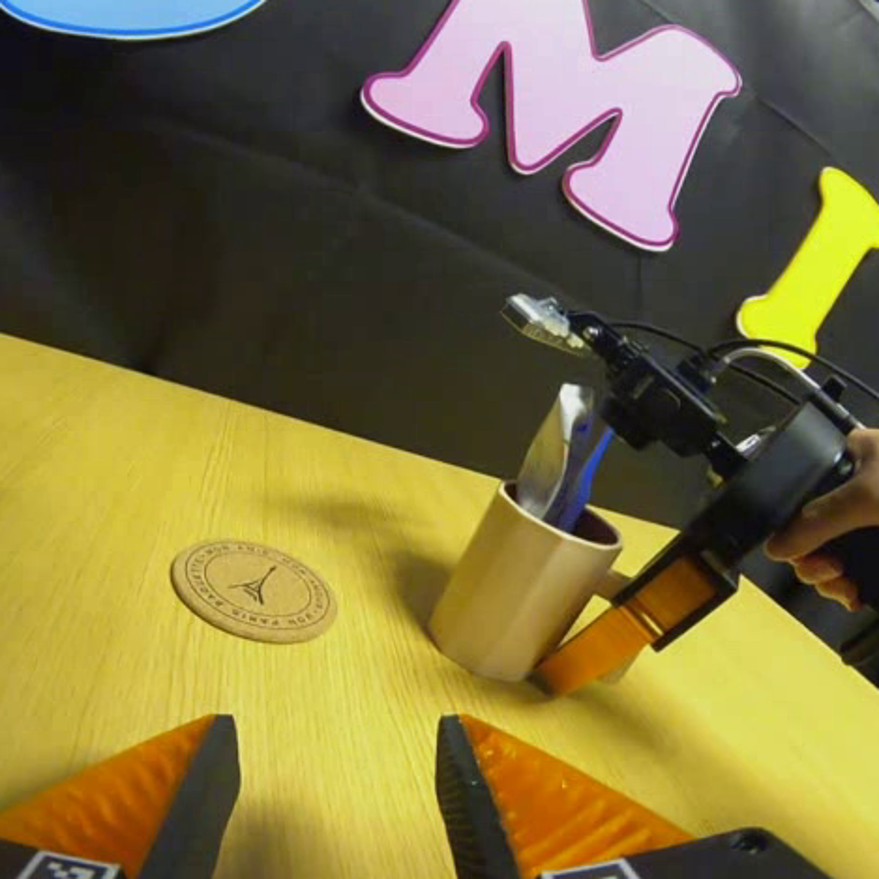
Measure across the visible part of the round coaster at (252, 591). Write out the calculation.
Physical size ~ 8.9 cm
Edge pixels: (171, 573), (336, 611)
Size in the image = sqrt((336 - 171)**2 + (611 - 573)**2) = 169 px
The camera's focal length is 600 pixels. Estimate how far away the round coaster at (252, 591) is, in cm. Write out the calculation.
Distance from the camera = focal length * physical size / size in the image = 600 * 8.9 / 169 = 31.6 cm
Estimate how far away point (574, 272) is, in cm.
53.4
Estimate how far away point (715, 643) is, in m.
0.447
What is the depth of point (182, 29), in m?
0.355
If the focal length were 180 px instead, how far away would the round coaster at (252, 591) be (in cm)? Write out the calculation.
Distance from the camera = focal length * physical size / size in the image = 180 * 8.9 / 169 = 9.5 cm
